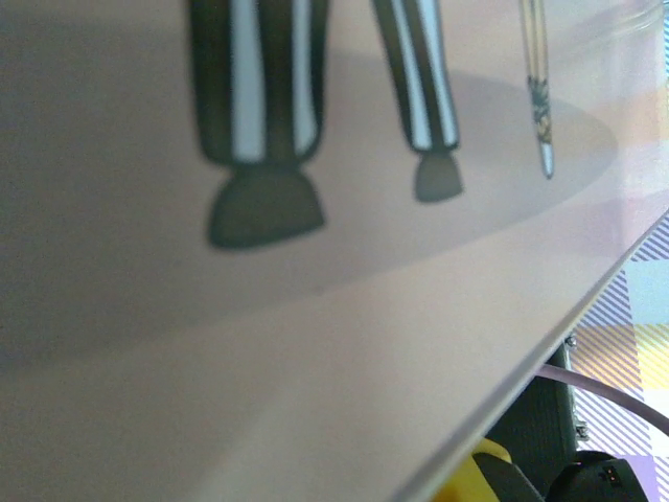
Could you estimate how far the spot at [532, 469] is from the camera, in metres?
0.423m
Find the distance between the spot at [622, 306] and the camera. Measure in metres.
0.574m
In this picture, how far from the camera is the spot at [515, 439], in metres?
0.433m
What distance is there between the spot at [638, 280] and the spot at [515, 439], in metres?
0.317m
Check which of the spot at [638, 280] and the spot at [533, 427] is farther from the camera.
the spot at [638, 280]
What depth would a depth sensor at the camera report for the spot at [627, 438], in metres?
0.537m
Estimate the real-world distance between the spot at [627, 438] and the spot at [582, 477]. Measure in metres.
0.421m
